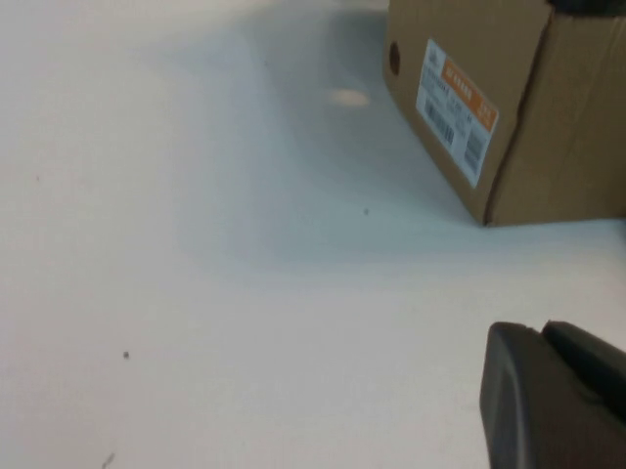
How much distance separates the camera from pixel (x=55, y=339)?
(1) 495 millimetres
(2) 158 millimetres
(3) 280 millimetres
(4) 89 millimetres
(3) 280 millimetres

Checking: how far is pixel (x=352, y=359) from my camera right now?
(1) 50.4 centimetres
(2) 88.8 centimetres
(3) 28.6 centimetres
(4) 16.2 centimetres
(3) 28.6 centimetres

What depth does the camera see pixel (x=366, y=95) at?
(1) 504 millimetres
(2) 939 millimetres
(1) 504 millimetres

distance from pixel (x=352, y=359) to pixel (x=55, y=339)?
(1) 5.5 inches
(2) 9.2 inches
(1) 5.5 inches

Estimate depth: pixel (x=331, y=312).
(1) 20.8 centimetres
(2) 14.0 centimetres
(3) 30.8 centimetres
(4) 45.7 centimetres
(3) 30.8 centimetres

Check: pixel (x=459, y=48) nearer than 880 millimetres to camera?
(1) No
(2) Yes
(2) Yes

